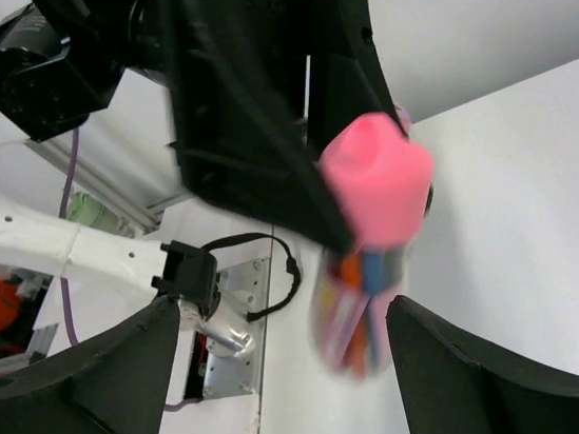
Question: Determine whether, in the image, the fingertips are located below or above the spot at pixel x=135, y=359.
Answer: Above

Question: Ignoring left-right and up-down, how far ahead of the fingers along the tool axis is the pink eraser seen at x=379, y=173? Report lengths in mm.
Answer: About 31 mm

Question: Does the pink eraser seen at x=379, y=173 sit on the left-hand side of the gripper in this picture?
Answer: No

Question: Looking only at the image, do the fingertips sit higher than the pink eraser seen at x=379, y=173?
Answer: No

